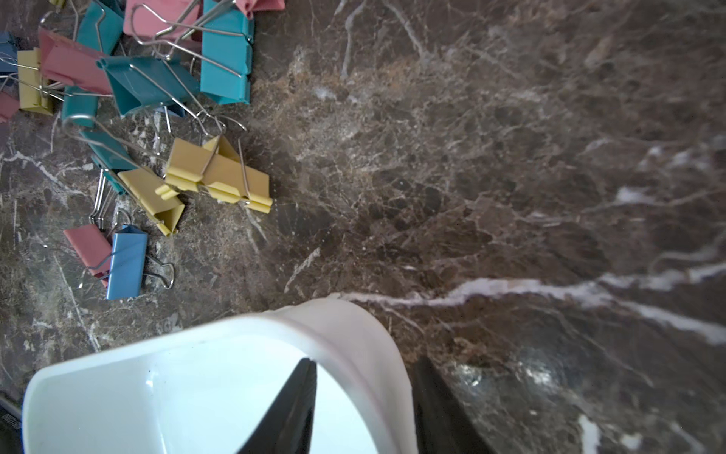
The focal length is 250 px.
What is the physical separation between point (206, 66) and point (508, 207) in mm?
188

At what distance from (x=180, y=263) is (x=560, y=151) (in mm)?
250

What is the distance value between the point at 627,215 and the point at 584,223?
1.4 centimetres

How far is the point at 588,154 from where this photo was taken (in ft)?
0.348

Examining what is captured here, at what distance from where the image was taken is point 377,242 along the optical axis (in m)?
0.140

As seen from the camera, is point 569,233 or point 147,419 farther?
point 147,419

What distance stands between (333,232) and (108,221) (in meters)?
0.229

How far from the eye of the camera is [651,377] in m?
0.102

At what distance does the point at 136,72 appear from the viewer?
5.89 inches

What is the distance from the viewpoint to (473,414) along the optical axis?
0.126 meters

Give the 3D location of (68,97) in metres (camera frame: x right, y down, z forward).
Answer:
(-0.252, -0.105, 0.219)

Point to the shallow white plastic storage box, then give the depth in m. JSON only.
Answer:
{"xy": [117, 392], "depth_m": 0.184}

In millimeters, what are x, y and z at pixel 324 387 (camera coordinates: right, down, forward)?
(-20, 86, 147)

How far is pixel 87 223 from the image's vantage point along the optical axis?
243 mm

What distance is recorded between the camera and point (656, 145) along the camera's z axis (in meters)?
0.099

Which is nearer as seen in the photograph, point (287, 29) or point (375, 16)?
point (375, 16)

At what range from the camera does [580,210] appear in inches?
4.25

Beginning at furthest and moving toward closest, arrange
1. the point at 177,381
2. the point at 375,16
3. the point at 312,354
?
1. the point at 177,381
2. the point at 375,16
3. the point at 312,354
